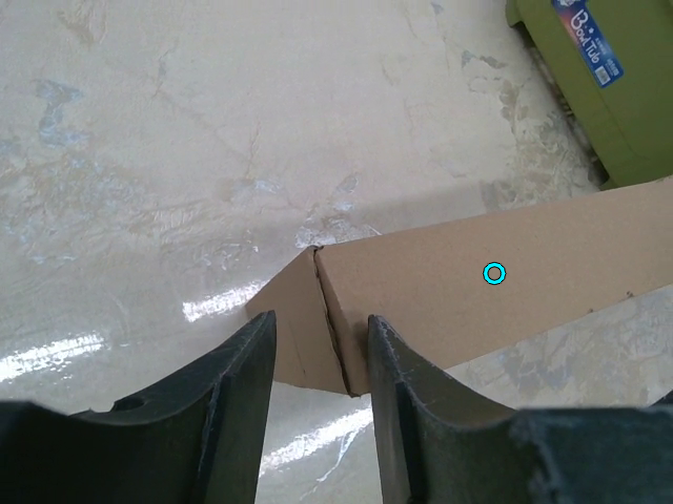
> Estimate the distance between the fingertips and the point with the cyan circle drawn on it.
9.1 centimetres
